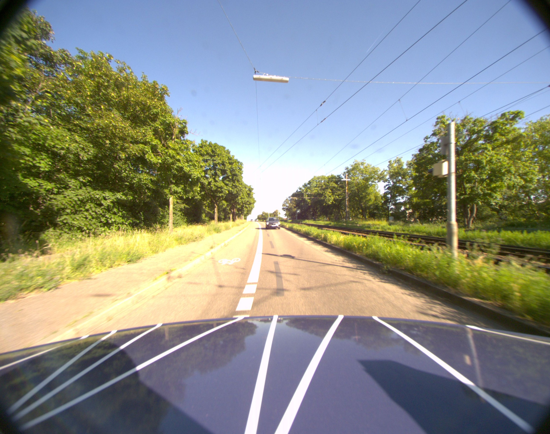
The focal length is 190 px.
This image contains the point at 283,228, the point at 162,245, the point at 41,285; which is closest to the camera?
the point at 41,285

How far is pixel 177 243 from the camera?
10.1 meters

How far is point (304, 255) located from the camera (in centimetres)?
930

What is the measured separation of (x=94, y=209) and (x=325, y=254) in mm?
13051

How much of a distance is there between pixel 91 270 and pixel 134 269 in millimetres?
1020

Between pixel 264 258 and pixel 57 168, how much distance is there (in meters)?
12.9

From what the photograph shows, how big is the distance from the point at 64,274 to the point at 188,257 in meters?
3.48

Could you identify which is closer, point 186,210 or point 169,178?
point 169,178

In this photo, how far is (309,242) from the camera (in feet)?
43.8

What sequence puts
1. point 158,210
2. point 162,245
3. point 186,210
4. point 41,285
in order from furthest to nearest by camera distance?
1. point 186,210
2. point 158,210
3. point 162,245
4. point 41,285

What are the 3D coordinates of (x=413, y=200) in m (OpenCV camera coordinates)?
(16.84, -2.34, 23.71)

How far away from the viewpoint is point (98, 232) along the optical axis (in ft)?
39.3

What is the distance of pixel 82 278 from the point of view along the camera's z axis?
4.90 meters

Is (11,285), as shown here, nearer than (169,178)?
Yes

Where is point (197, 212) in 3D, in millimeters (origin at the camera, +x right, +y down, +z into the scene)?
(-12209, -1029, 29910)

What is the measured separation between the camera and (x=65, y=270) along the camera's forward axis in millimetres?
5120

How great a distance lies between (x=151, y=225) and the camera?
16424 mm

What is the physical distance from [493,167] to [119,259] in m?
23.5

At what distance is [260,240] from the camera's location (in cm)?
1398

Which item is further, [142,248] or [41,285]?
[142,248]

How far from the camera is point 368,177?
1751 inches

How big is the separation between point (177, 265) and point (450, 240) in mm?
7506

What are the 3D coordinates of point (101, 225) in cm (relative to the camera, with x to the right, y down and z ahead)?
(-1144, 43, 1265)
